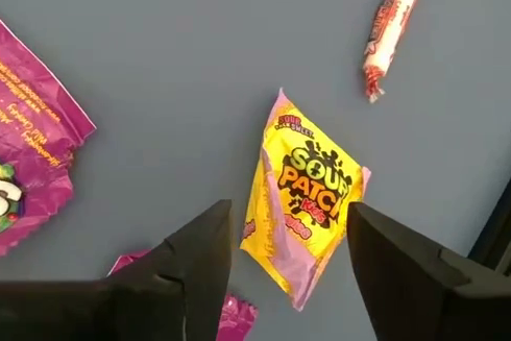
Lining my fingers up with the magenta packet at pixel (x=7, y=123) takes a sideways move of 10 cm to the left.
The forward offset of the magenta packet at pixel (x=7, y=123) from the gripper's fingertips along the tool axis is 2 cm.
